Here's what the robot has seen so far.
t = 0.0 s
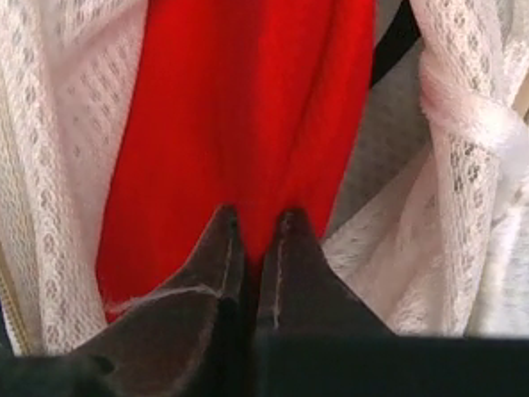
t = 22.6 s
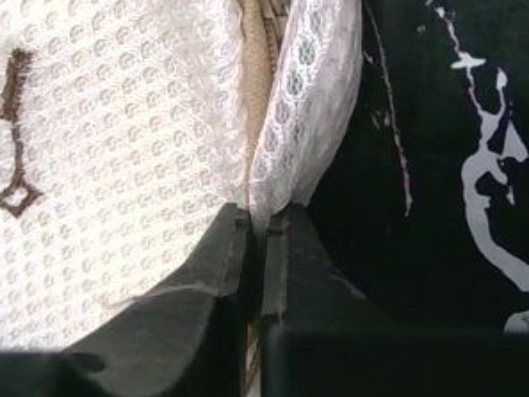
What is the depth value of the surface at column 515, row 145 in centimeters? Along the camera's viewing axis, the surface at column 515, row 145 is 12.8 cm out.
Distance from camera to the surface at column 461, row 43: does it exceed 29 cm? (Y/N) N
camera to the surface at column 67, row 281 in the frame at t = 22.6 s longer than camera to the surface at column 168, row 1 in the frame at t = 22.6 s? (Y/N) Y
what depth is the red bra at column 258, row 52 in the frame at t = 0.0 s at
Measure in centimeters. The red bra at column 258, row 52 in the frame at t = 0.0 s has a depth from the camera of 14.1 cm.
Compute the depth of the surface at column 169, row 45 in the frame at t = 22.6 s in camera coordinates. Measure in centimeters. The surface at column 169, row 45 in the frame at t = 22.6 s appears at a camera distance of 13.8 cm.
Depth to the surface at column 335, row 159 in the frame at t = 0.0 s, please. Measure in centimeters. The camera is separated from the surface at column 335, row 159 in the frame at t = 0.0 s by 14.8 cm.
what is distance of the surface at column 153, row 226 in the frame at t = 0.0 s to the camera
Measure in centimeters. The surface at column 153, row 226 in the frame at t = 0.0 s appears at a camera distance of 18.7 cm.
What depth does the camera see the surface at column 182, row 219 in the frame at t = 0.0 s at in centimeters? The distance from the camera to the surface at column 182, row 219 in the frame at t = 0.0 s comes out to 18.0 cm.
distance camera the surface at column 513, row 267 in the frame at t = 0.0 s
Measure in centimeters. The surface at column 513, row 267 in the frame at t = 0.0 s is at a depth of 23.8 cm.
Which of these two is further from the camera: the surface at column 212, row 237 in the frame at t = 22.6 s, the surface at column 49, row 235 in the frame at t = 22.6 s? Comparing how far the surface at column 212, row 237 in the frame at t = 22.6 s and the surface at column 49, row 235 in the frame at t = 22.6 s are from the camera, the farther is the surface at column 49, row 235 in the frame at t = 22.6 s.
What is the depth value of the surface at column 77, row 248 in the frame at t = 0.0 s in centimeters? The surface at column 77, row 248 in the frame at t = 0.0 s has a depth from the camera of 17.5 cm.
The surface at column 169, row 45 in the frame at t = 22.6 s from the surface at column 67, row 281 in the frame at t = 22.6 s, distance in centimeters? The surface at column 67, row 281 in the frame at t = 22.6 s lies at a distance from the surface at column 169, row 45 in the frame at t = 22.6 s of about 5.7 cm.
